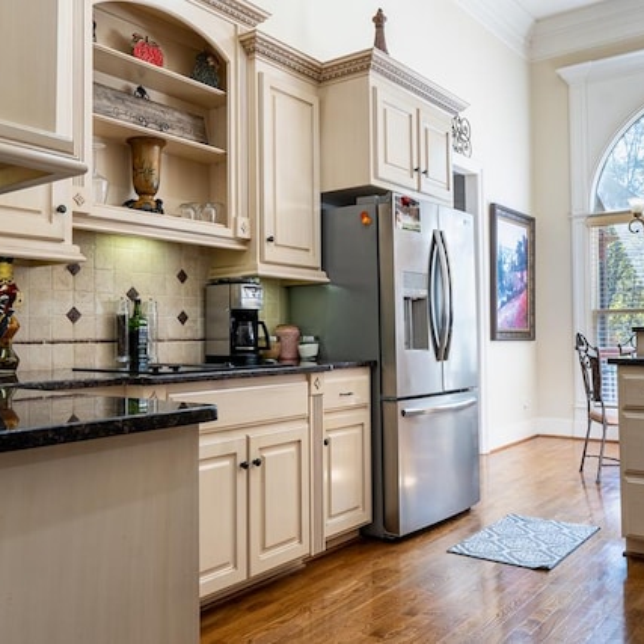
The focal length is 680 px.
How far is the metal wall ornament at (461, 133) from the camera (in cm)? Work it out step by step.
Edge pixels: (460, 115), (462, 155)
Real size ≈ 32.6 cm
Size in the image = √((462 - 460)² + (155 - 115)²) = 40 px
Distance = focal length · real size / size in the image = 680 · 32.6 / 40 = 554.2 cm
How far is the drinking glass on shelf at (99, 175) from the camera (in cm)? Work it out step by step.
Edge pixels: (98, 140), (102, 204)
Real size ≈ 24.9 cm
Size in the image = √((102 - 98)² + (204 - 140)²) = 64 px
Distance = focal length · real size / size in the image = 680 · 24.9 / 64 = 264.6 cm
